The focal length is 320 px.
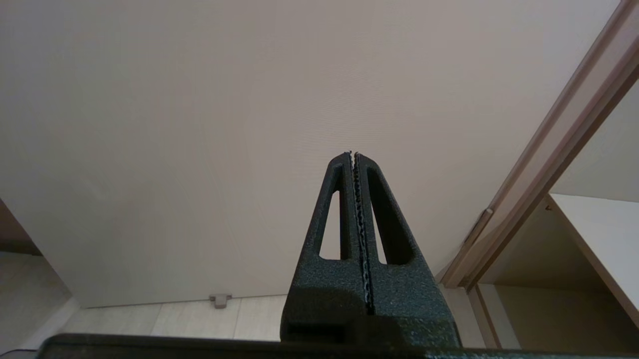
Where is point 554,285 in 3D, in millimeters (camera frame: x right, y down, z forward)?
(612, 275, 845)

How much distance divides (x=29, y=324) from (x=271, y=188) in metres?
0.644

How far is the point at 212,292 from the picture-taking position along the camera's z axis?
77.1 cm

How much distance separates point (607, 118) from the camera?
1.707 ft

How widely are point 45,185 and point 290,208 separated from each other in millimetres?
392

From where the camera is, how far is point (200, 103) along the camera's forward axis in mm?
450

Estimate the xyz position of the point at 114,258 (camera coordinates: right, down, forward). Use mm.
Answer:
(-415, 154, 643)

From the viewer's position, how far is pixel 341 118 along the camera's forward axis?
50.1 cm

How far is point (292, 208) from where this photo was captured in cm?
62.2

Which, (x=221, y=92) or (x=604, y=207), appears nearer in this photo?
(x=221, y=92)

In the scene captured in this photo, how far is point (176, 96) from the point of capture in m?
0.437

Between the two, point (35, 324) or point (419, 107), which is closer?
point (419, 107)

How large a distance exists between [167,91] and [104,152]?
0.145 m

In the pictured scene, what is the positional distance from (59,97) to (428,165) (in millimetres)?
570

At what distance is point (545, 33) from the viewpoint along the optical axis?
0.449m

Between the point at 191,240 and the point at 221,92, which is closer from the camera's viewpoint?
the point at 221,92

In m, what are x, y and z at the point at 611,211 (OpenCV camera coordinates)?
(0.547, 0.056, 0.607)

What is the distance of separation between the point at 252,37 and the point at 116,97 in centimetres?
19.8

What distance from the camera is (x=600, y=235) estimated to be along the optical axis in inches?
22.09

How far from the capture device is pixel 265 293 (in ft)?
2.629

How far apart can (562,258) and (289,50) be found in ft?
2.567
